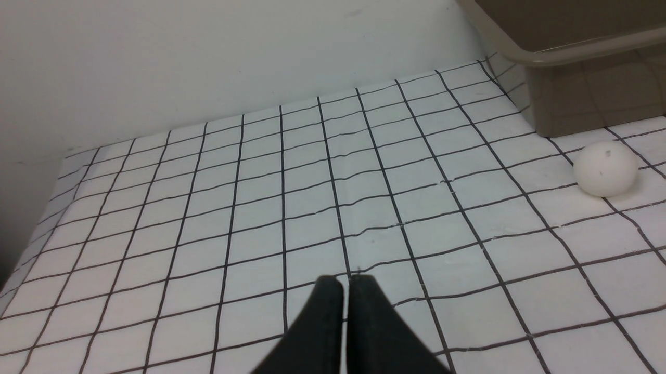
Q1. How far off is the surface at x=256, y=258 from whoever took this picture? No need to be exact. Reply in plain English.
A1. The z-distance from the camera to the surface at x=256, y=258 is 0.38 meters.

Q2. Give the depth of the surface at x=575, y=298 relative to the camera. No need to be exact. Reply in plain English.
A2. The distance from the camera to the surface at x=575, y=298 is 0.29 meters.

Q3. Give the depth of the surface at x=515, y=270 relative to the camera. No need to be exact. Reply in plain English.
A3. From the lens, the surface at x=515, y=270 is about 0.31 meters away.

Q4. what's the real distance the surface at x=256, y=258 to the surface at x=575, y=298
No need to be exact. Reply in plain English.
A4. The estimated distance from the surface at x=575, y=298 to the surface at x=256, y=258 is 0.23 meters.

